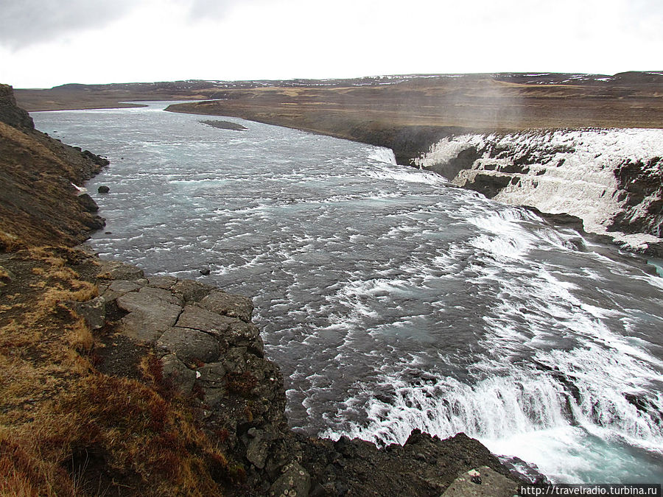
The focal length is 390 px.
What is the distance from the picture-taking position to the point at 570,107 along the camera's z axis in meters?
58.7

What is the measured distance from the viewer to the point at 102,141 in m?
56.7

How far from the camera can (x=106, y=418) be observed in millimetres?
6711

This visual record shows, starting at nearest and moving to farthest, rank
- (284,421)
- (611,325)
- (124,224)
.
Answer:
(284,421), (611,325), (124,224)

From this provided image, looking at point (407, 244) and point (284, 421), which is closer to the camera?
point (284, 421)

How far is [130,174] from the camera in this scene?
39125 millimetres

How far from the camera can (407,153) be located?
177 ft

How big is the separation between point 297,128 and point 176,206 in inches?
2028

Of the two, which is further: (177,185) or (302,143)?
(302,143)

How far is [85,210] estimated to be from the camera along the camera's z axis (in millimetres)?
26859

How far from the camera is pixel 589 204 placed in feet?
109

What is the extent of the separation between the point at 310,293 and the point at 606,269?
18094mm

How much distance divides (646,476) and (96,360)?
14.3 m

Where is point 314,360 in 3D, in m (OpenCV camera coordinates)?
(-0.59, 3.96, 13.81)

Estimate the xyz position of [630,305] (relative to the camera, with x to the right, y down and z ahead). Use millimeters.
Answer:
(14459, 2746, 18891)

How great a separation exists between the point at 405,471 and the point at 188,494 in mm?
5196

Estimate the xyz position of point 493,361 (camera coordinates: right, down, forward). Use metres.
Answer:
(5.79, 4.05, 13.92)

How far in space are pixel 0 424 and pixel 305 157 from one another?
4655 centimetres

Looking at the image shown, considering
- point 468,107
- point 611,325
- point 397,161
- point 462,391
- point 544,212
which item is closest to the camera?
point 462,391

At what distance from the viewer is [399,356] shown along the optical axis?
46.2ft

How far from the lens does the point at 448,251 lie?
77.2ft

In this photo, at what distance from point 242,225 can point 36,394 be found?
2030 cm

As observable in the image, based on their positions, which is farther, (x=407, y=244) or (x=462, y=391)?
(x=407, y=244)
